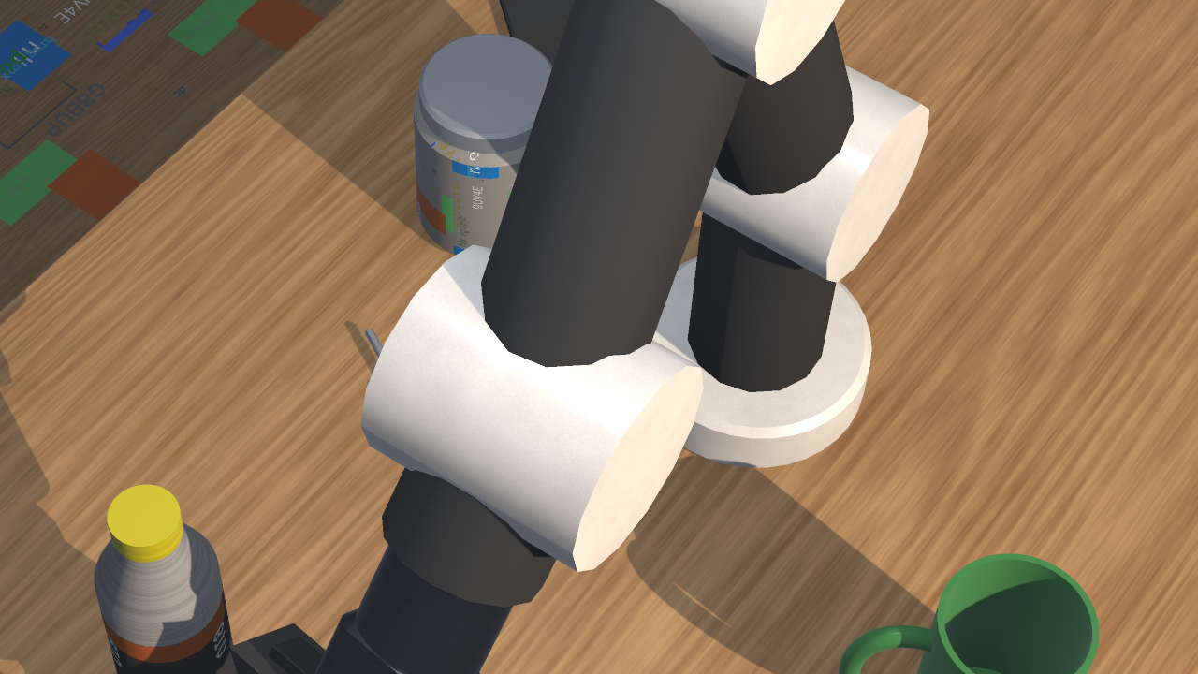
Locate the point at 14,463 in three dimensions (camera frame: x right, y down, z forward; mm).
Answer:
(-289, 63, 1221)

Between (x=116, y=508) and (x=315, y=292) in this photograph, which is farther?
(x=315, y=292)

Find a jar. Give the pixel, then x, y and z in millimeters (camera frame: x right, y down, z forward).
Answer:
[474,134], at (-62, -100, 1219)

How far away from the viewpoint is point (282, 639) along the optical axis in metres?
1.036

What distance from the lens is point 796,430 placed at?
121.2cm

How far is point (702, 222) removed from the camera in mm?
1156

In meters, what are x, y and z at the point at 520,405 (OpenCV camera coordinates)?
(-0.028, 0.025, 0.899)

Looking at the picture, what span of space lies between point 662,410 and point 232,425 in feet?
1.259

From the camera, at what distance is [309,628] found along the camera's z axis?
3.856 ft

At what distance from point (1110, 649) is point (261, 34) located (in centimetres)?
138.5

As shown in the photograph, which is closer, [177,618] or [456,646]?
[456,646]

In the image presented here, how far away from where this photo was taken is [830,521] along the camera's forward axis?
1220 millimetres

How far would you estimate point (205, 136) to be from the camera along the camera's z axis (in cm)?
134.5

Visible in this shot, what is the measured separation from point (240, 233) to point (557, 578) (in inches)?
10.48

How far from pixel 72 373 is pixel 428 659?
14.58 inches

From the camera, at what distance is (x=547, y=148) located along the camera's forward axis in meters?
0.889

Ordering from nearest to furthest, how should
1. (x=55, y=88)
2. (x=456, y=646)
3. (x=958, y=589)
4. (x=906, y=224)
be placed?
(x=456, y=646) → (x=958, y=589) → (x=906, y=224) → (x=55, y=88)

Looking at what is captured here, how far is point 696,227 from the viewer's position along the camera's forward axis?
132.2 centimetres
